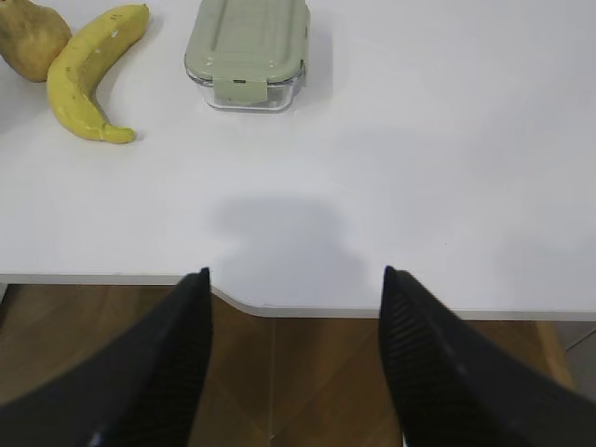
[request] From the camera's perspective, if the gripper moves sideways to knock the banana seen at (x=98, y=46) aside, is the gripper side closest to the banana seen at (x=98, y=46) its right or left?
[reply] left
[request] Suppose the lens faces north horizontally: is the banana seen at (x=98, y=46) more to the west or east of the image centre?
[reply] west
